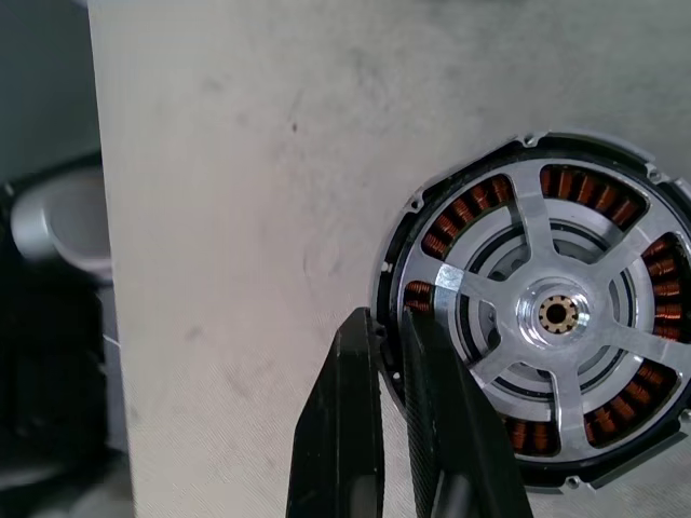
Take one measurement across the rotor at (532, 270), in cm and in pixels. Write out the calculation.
Real size ≈ 7.2 cm
Edges: (532, 136), (532, 469)
Size in the image = 469 - 136 = 333 px
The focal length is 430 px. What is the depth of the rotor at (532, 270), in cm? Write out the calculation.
Depth = focal length * real size / size in the image = 430 * 7.2 / 333 = 9.3 cm
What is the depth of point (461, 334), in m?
0.095
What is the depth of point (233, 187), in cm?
20.3
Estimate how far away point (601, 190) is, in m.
0.092
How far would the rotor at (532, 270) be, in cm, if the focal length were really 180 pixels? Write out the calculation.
Depth = focal length * real size / size in the image = 180 * 7.2 / 333 = 3.9 cm
